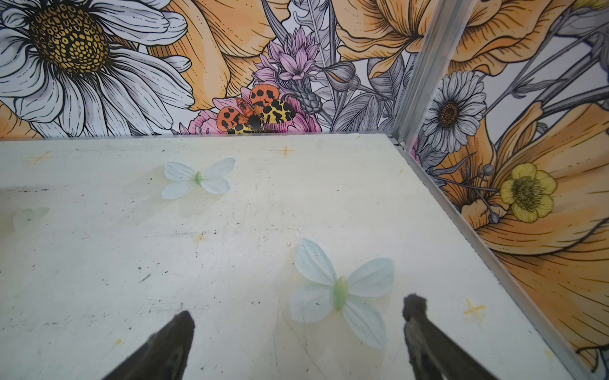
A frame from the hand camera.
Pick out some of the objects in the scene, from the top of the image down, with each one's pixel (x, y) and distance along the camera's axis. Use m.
- pale blue butterfly: [184, 178]; 0.308 m
- pale blue butterfly: [311, 303]; 0.196 m

